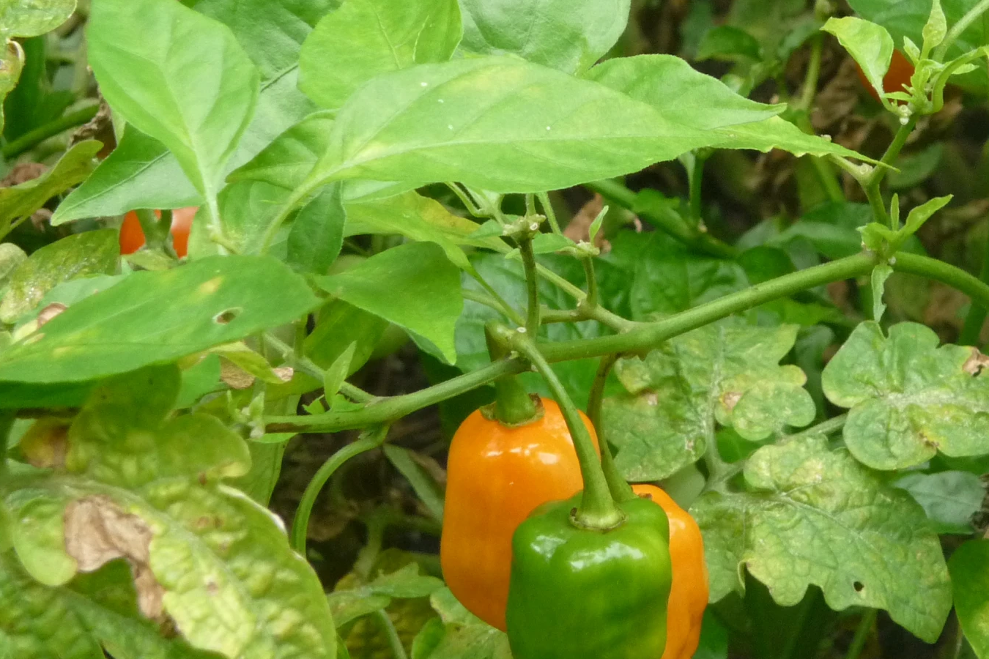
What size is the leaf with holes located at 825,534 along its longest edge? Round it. 0.07m
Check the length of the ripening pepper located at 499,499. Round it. 0.06m
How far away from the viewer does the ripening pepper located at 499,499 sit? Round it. 0.62m
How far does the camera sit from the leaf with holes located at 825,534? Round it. 0.63m
